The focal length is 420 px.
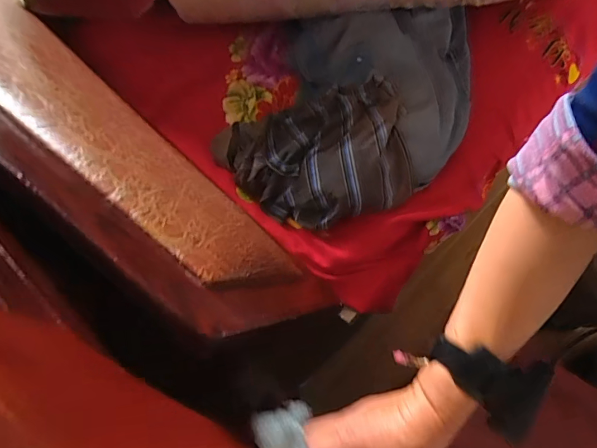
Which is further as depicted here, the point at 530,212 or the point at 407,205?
the point at 407,205

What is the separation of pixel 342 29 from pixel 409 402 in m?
0.61

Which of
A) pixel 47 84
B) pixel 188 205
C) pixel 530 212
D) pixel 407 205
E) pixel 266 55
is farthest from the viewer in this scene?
pixel 266 55

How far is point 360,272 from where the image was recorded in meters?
0.64

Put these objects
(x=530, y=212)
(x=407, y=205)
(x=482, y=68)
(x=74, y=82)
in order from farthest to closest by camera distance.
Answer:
(x=482, y=68)
(x=407, y=205)
(x=74, y=82)
(x=530, y=212)

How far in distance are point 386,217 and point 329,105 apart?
0.659 feet

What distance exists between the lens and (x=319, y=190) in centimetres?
61.4

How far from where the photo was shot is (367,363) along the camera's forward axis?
37.43 inches

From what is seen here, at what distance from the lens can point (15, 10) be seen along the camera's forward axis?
70.6cm

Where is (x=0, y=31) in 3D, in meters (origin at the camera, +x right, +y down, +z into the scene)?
(-0.340, -0.224, 0.564)

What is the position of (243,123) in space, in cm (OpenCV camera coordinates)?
(-8.7, -16.7, 73.3)

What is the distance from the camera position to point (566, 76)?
0.71m

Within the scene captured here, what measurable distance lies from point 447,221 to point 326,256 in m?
0.21

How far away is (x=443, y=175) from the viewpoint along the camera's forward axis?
0.67m

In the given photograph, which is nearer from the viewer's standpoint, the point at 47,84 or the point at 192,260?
the point at 192,260

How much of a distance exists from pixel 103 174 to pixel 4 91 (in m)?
0.14

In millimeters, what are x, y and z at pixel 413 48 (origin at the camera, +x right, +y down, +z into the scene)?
(198, -298, 700)

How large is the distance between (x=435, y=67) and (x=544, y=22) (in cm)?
23.9

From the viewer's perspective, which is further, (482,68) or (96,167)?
(482,68)

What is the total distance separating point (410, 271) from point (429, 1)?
0.46 m

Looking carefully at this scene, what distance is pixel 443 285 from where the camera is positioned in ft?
3.32

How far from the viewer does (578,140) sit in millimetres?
248

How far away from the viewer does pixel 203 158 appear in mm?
911
